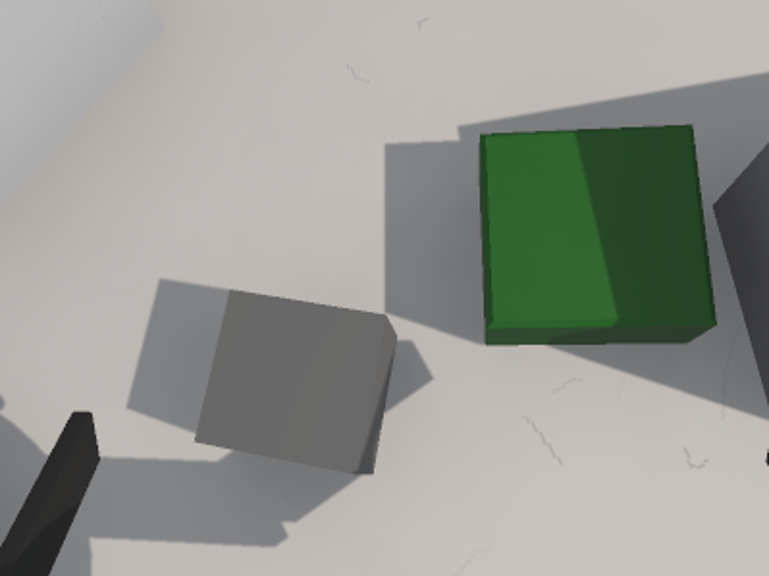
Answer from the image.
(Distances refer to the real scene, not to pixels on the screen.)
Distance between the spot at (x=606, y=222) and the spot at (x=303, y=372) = 0.07 m
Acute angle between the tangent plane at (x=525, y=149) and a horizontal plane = 0 deg
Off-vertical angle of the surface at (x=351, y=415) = 90 deg
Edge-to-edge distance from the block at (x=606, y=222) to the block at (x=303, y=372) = 0.02 m
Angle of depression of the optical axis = 76 deg
